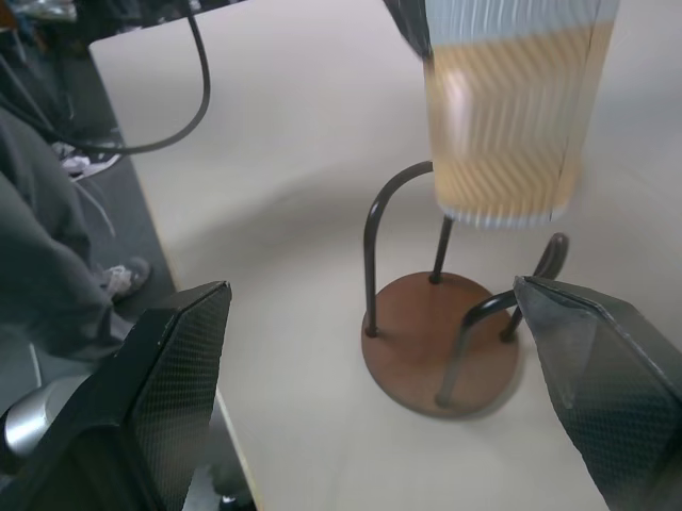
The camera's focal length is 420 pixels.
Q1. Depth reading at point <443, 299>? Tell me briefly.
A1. The depth is 310 mm.

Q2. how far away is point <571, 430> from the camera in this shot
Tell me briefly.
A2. 80 mm or so.

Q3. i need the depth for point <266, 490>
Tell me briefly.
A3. It's 254 mm away.

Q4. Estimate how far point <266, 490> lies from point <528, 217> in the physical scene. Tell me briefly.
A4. That's roughly 217 mm.

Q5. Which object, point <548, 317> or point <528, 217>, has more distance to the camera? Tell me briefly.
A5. Point <528, 217> is farther.

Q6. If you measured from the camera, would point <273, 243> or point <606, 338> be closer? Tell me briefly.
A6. Looks like point <606, 338>.

